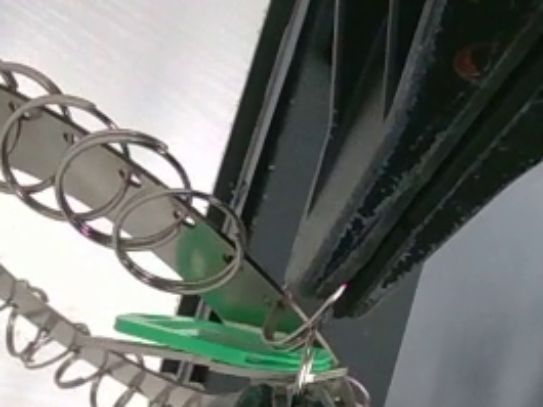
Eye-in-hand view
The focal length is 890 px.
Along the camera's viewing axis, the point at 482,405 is 55.8 cm out.
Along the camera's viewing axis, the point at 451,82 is 11.7 cm out.
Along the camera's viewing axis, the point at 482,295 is 55.5 cm out.
